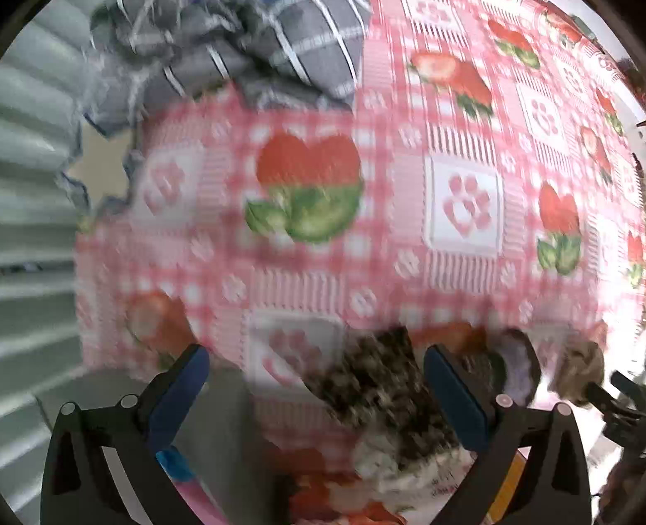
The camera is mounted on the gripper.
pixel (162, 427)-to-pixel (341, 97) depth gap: 107mm
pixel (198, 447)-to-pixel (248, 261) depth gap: 83mm
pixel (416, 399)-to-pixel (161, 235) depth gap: 50mm
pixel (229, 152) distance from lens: 179mm
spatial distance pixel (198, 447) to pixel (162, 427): 60mm
